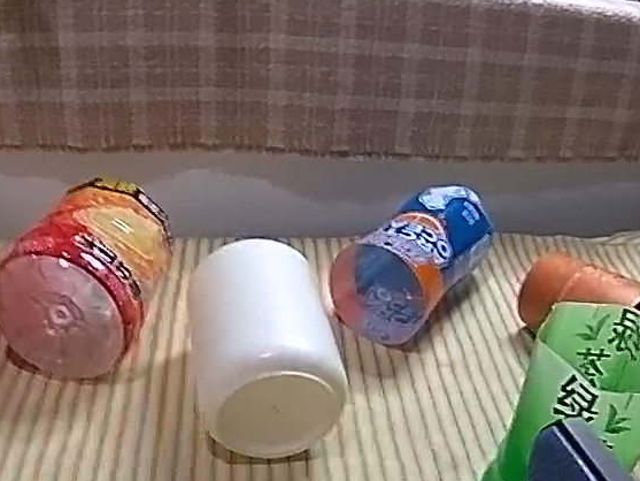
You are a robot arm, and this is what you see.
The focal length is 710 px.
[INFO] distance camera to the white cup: 12.0in
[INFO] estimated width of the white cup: 2.6in
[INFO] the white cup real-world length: 4.3in
